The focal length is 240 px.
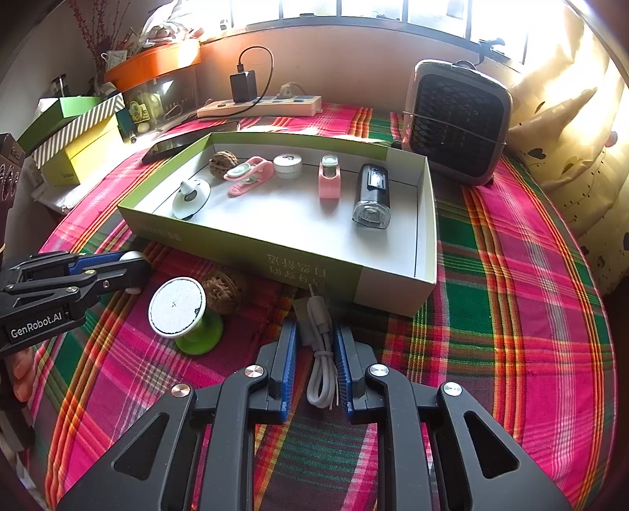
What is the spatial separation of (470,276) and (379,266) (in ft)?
0.234

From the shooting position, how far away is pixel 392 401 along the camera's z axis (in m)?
0.063

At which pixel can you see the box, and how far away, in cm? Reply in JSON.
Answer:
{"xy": [393, 293], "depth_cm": 11.9}

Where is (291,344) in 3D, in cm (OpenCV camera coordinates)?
(-0.9, 3.3, 9.7)

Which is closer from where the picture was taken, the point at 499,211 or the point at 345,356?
the point at 345,356

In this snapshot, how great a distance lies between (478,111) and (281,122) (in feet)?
0.972

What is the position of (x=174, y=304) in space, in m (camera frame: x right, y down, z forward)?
(-0.068, 0.020, 0.104)

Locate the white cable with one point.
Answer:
[320, 346]

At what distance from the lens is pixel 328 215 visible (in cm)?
18.7

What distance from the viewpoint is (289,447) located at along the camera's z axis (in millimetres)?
90

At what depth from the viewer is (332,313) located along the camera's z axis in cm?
13.4

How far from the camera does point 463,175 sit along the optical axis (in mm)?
216

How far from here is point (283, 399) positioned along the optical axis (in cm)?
7.1

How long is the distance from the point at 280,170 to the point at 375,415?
0.665 ft

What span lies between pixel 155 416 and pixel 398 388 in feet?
0.255

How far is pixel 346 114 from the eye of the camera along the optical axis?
1.257 ft

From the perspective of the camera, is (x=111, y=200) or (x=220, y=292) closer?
(x=220, y=292)

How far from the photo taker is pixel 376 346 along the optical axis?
0.400ft

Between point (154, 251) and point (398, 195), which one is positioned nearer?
point (154, 251)
